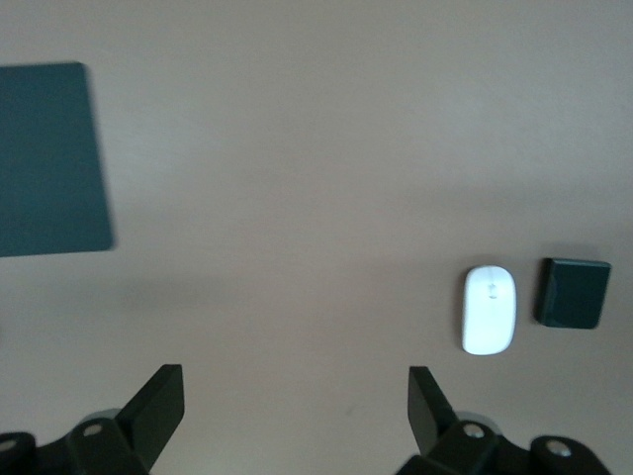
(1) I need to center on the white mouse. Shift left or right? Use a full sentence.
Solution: Relative to the gripper, the white mouse is on the right.
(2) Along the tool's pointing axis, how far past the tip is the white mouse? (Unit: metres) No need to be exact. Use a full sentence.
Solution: The remaining forward travel before the fingers are even with the white mouse is 0.28 m.
